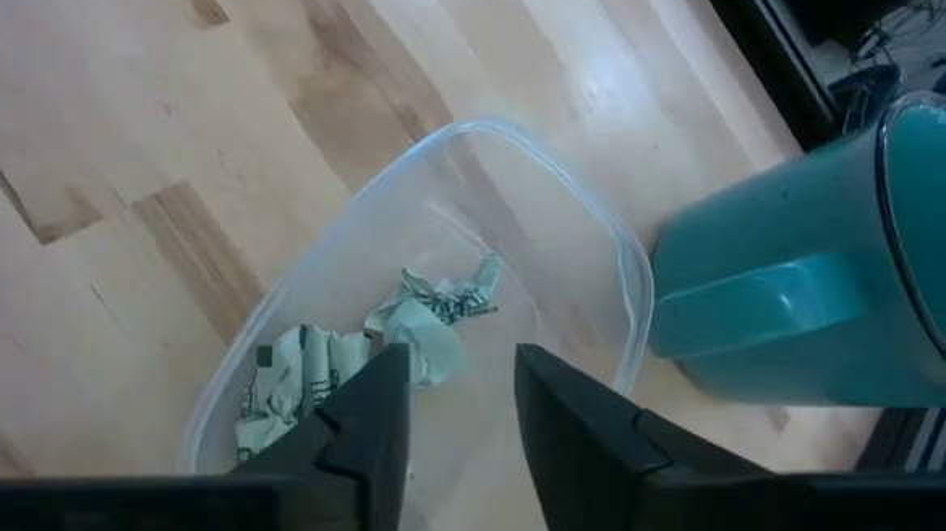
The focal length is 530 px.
How far sideways, vertically and forward or back is the teal cup seen at x=801, y=259 from the tool tip? In cm, please. Answer in JSON. Use signs: + is right and down and forward.
=> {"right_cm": 10.5, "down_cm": -0.6, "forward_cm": 5.8}
